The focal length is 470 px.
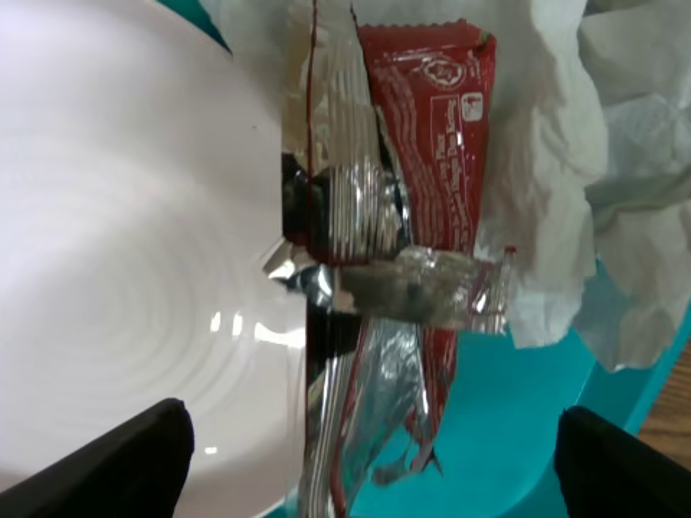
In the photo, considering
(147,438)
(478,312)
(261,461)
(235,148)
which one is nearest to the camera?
(147,438)

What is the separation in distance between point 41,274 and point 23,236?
12 mm

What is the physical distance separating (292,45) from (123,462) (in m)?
0.077

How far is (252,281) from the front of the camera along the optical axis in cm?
14.9

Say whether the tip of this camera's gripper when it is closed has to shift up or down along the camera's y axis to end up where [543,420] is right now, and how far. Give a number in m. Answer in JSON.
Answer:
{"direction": "down", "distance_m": 0.027}

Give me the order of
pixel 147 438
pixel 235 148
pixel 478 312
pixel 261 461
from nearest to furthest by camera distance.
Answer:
1. pixel 147 438
2. pixel 478 312
3. pixel 235 148
4. pixel 261 461

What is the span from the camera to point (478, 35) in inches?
3.81

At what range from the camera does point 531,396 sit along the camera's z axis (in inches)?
6.60

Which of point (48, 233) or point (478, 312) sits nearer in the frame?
point (478, 312)

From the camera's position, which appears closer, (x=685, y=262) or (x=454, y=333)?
(x=685, y=262)

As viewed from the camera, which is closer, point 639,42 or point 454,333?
point 639,42

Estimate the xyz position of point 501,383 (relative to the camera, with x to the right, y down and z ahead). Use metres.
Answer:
(0.057, 0.045, 0.166)

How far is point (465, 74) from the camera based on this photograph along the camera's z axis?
0.318 ft

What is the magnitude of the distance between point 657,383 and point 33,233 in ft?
0.663

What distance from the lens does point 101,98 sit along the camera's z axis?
0.422 feet

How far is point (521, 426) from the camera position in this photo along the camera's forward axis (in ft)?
0.567

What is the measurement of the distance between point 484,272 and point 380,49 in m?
0.052

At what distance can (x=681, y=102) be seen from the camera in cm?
9.0

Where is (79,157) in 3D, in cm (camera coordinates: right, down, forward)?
(-7.5, -2.9, 13.6)

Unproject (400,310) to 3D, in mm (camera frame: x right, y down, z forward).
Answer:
(11, 10, 94)

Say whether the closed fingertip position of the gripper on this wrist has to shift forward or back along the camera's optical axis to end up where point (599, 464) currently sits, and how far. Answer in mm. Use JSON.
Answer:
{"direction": "back", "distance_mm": 20}

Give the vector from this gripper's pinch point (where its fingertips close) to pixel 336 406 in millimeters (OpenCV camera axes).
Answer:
(-7, -3, 5)

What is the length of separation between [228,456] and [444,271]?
122 mm

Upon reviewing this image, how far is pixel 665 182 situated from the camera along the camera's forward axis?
0.105 metres

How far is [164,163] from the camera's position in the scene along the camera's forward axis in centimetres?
13.6

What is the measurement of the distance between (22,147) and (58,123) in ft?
0.044

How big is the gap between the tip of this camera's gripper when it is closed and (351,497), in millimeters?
35
